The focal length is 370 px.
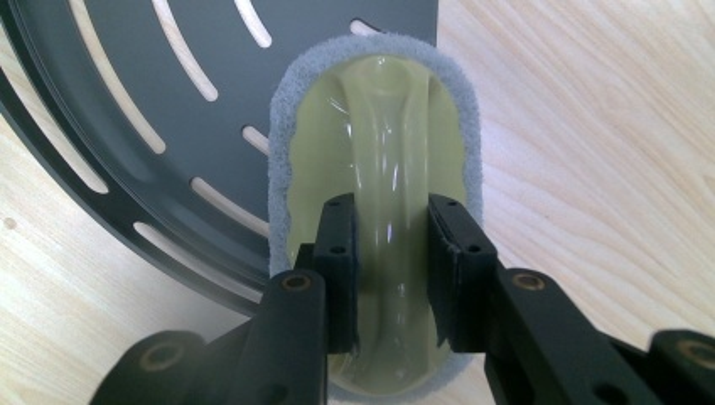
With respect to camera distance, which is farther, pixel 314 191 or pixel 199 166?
pixel 199 166

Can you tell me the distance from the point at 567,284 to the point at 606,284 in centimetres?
2.5

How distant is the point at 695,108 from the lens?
0.212 metres

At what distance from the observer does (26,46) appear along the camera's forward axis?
0.183m

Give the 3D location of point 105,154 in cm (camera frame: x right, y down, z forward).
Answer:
(-13.5, -2.6, 19.5)

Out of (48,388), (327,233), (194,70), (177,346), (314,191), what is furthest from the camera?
(48,388)

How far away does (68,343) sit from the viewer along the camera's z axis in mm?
211

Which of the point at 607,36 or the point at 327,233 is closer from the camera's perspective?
the point at 327,233

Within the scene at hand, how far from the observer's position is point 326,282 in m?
0.076

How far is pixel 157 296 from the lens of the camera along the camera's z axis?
21.1 centimetres

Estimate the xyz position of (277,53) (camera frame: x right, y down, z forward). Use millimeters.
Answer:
(-42, -80, 195)

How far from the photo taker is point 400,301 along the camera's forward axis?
0.092 meters

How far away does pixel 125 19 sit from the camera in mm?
189

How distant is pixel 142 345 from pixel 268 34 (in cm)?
17.5

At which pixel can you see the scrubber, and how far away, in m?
(376, 127), 0.095 m

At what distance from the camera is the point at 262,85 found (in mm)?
197

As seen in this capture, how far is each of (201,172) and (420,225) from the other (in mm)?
149

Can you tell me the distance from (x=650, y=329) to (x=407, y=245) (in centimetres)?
23.5
